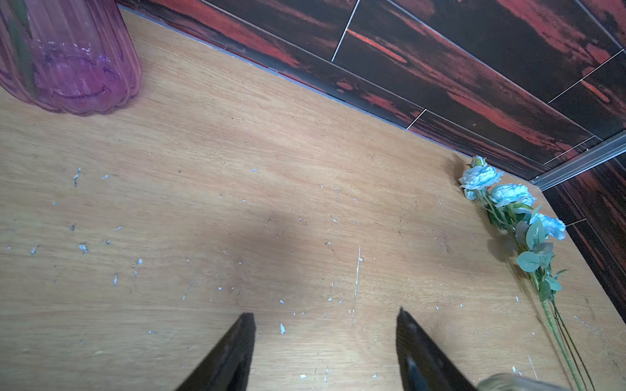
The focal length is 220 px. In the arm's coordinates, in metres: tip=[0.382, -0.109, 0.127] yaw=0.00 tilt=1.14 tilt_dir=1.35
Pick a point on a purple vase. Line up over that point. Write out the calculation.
Purple vase: pixel (70, 67)
Going straight down, the gripper lands at: (261, 343)
Gap right in the picture: about -0.197 m
Gap up in the picture: about 0.177 m
Picture right, in the arm's axes = (cos(yaw), sin(yaw)) = (cos(0.00), sin(0.00)) = (1.000, 0.000)
Picture up, in the arm's axes = (-sin(yaw), cos(yaw)) = (0.000, 1.000)
Move = gap right * picture right + gap up * picture up = -0.197 * (1.000, 0.000) + 0.177 * (0.000, 1.000) = (-0.197, 0.177) m
New position = tip + move = (0.382, -0.109) + (-0.197, 0.177) = (0.185, 0.068) m
Distance to move = sqrt((-0.197)^2 + 0.177^2) = 0.265 m
Lined up before moving (within 0.02 m)? 0.265 >= 0.02, so no
